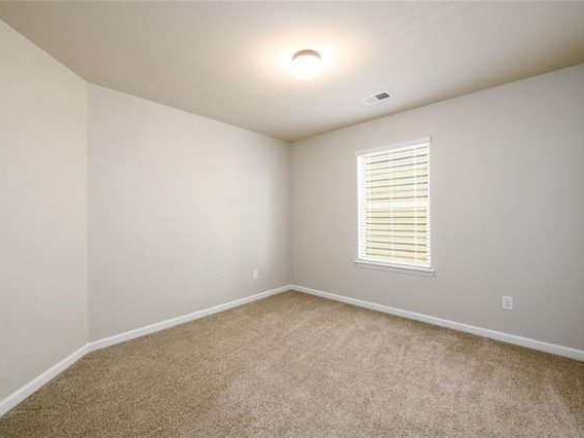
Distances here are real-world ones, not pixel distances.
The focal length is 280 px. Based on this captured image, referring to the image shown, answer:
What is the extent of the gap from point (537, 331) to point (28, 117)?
4567 millimetres

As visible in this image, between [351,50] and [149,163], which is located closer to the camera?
[351,50]

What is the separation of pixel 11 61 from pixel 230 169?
90.3 inches

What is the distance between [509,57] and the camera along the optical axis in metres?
2.29

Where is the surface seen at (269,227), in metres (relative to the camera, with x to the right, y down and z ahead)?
(-0.35, 0.14, 4.49)

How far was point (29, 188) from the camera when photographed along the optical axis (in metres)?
2.04

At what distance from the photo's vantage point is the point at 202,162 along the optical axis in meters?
3.57

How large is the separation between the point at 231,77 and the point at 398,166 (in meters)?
2.23

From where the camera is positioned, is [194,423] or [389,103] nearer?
[194,423]

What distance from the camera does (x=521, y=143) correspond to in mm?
2677

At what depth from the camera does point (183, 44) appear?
6.86ft

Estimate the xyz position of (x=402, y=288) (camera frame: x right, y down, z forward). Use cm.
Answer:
(136, 86, 350)

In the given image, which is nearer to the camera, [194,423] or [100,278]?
[194,423]

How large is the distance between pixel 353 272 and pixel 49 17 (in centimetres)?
386

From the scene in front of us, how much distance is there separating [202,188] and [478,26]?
3051mm

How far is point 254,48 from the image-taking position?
214 cm

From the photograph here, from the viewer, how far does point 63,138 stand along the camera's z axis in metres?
2.36

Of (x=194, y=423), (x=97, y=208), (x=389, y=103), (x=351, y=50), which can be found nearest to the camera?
(x=194, y=423)

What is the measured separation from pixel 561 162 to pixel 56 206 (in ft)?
14.1

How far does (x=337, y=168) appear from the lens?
164 inches

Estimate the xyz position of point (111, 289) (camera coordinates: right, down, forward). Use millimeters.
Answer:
(-1793, 698, 2793)

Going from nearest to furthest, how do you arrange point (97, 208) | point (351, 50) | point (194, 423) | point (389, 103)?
point (194, 423) < point (351, 50) < point (97, 208) < point (389, 103)

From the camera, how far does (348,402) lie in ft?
6.23
